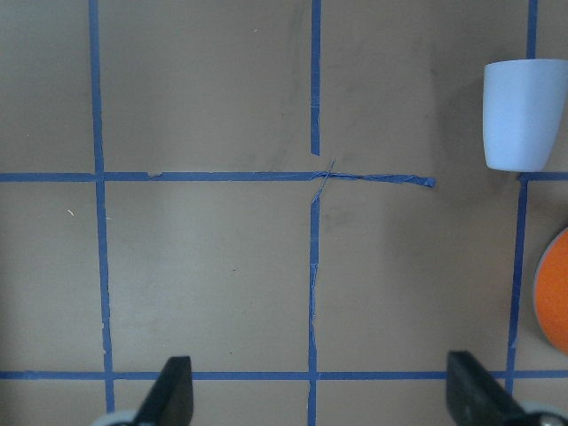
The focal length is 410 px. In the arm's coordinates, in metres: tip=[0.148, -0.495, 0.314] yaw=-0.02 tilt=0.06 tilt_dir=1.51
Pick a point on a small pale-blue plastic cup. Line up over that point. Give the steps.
Small pale-blue plastic cup: at (525, 90)
Where the gripper would land: (296, 249)
Error right in the image ≈ 0.220 m
Error up in the image ≈ 0.158 m
Image right, in the arm's axes = (cos(yaw), sin(yaw)) = (cos(-0.02), sin(-0.02)) = (1.000, -0.020)
Image up, in the arm's axes = (-sin(yaw), cos(yaw)) = (0.020, 1.000)
Move = error right · image right + error up · image up = 0.220 · (1.000, -0.020) + 0.158 · (0.020, 1.000) = (0.223, 0.154) m
New position = tip + move = (0.148, -0.495) + (0.223, 0.154) = (0.371, -0.341) m
Length of the move = √(0.223² + 0.154²) = 0.271 m
Lined up already (within 0.02 m)? 0.271 ≥ 0.02, so no
